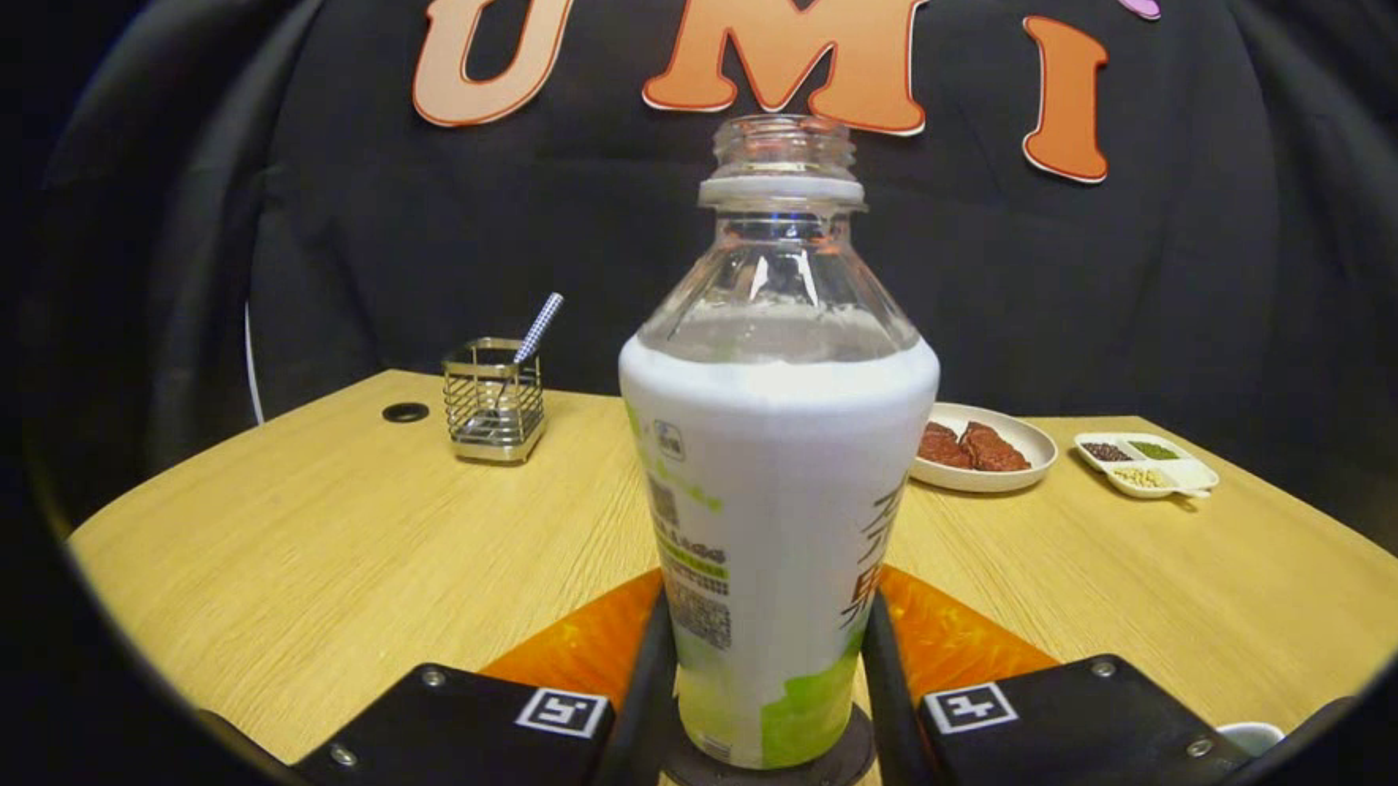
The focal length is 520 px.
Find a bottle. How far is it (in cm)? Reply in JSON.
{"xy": [780, 366], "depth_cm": 7.6}
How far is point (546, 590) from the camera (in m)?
0.222
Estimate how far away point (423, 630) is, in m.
0.166
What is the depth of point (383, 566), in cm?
20.2
